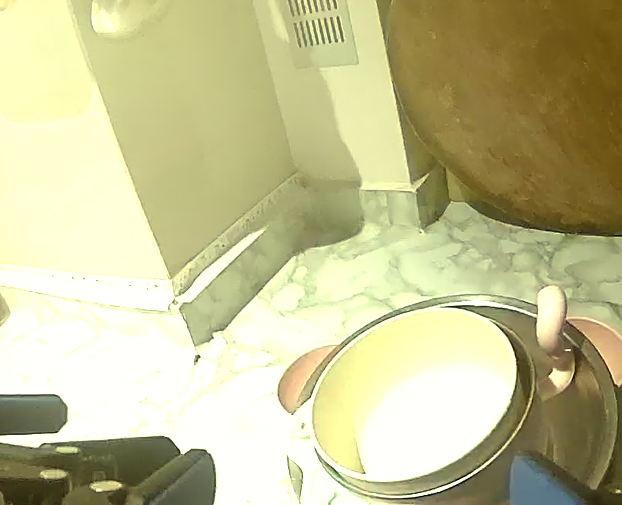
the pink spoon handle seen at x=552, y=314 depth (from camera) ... 11.5 inches
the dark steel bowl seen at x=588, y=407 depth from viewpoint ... 11.2 inches
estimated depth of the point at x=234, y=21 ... 23.6 inches
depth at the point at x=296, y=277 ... 25.4 inches
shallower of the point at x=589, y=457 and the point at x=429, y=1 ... the point at x=589, y=457
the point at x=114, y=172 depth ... 19.9 inches
